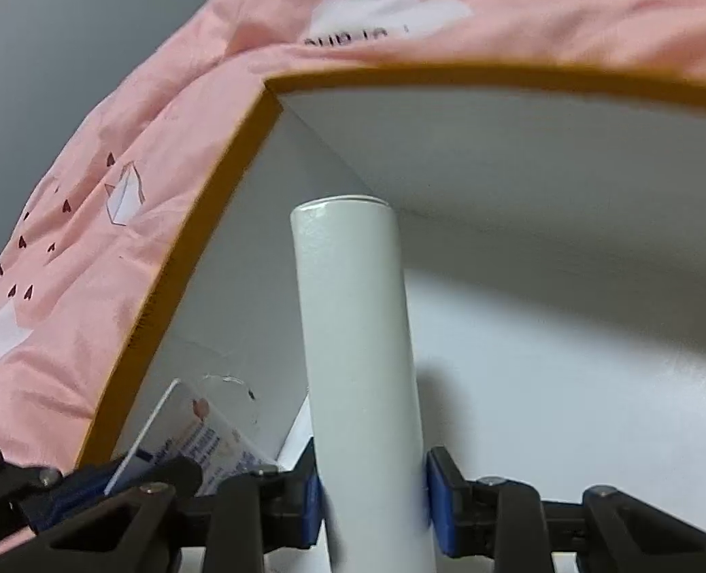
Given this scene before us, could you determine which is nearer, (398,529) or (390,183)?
(398,529)

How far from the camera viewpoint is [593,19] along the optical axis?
27.8 cm

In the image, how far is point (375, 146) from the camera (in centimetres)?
24.0

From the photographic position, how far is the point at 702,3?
0.246 m

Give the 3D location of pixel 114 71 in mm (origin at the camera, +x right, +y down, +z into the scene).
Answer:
(-700, -644, 1287)

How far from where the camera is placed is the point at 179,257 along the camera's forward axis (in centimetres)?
21.7

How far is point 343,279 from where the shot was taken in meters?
0.129

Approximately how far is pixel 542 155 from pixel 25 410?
0.951 feet

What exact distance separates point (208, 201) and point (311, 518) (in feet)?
0.522

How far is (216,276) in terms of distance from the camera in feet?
0.762

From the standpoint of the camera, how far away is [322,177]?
265 millimetres

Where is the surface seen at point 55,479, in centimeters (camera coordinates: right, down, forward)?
(-11.7, 7.2, 16.3)

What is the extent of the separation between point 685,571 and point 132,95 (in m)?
0.578

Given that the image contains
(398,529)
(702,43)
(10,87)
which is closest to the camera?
(398,529)

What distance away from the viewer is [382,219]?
0.137 meters

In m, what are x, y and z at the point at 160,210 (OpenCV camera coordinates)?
(-0.137, -0.056, 0.344)

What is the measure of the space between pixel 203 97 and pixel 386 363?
1.211 feet

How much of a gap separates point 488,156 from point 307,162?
0.094m

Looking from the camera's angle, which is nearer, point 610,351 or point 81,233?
point 610,351

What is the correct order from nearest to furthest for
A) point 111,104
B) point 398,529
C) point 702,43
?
1. point 398,529
2. point 702,43
3. point 111,104

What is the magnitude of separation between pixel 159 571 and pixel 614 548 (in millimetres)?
70

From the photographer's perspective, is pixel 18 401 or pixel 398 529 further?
pixel 18 401

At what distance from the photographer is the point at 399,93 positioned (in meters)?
0.194
